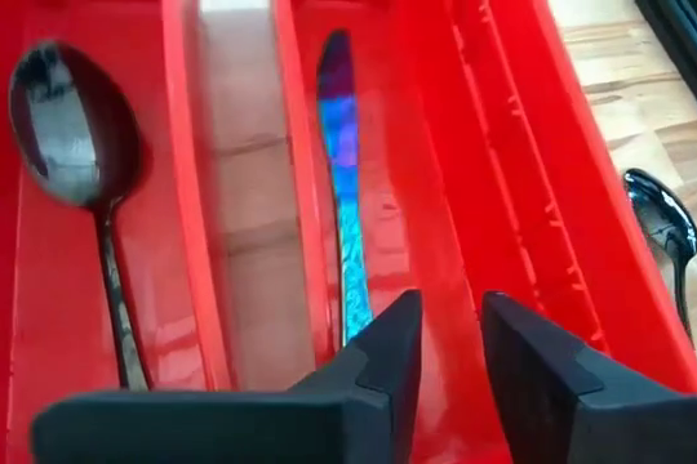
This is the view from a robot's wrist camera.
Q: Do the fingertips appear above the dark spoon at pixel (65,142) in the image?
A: No.
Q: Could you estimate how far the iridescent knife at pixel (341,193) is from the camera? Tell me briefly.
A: Maybe 20.6 cm.
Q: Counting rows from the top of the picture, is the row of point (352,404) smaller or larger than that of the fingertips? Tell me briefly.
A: The row number is larger for point (352,404).
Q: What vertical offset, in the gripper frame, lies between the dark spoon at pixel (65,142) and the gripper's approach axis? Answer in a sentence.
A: Nudge it 3.5 cm up.
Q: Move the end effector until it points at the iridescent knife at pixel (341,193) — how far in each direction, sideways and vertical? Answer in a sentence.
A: Adjust 4.1 cm left and 0.4 cm up.
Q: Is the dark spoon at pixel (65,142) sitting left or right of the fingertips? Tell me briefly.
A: Left!
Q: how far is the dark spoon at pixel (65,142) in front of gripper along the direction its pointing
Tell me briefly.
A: 6.4 cm ahead.
